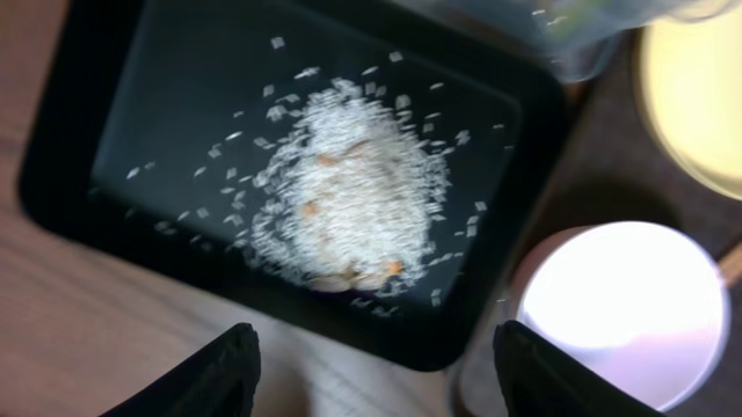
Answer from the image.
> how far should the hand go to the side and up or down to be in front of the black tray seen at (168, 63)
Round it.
13 cm to the left, 5 cm up
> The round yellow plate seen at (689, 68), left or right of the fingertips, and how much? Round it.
20 cm to the right
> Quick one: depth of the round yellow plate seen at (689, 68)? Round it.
24 cm
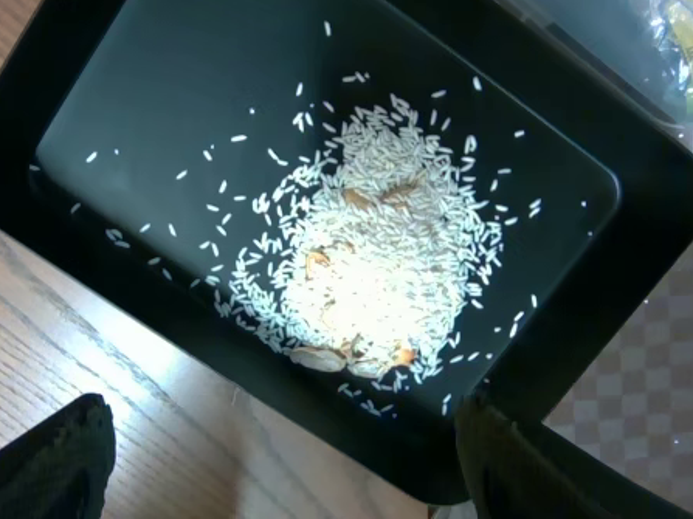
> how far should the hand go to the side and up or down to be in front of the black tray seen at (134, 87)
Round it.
7 cm to the left, 3 cm up
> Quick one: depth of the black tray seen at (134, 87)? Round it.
24 cm
